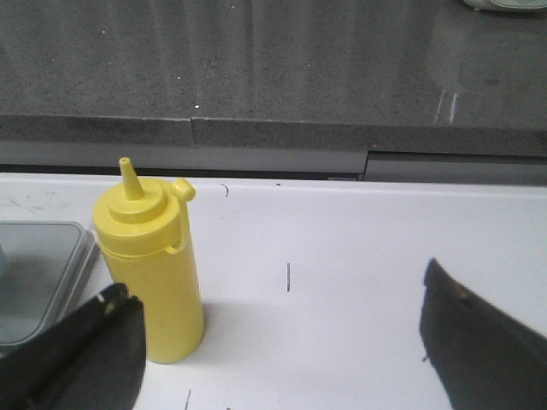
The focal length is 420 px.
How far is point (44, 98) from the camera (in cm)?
53.4
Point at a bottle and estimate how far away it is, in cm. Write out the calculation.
Pixel: (141, 213)
Edge pixels: (106, 263), (193, 257)
Size in the image = √((193 - 106)² + (263 - 257)²) = 87 px
True size ≈ 5.9 cm
Distance = focal length × true size / size in the image = 420 × 5.9 / 87 = 28.5 cm
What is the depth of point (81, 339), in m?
0.084
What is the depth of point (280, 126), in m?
0.509
